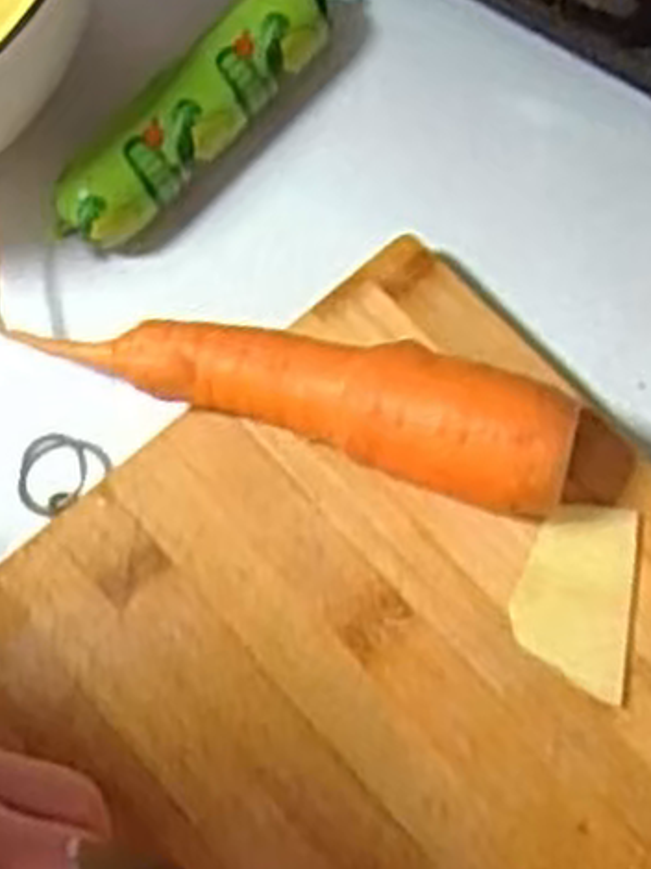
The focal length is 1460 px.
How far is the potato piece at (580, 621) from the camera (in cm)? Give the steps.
Edge pixels: (624, 508), (604, 705)
Actual size ≈ 6.0 cm
Size in the image = √((624 - 604)² + (705 - 508)²) = 198 px
Distance = focal length × actual size / size in the image = 1460 × 6.0 / 198 = 44.2 cm
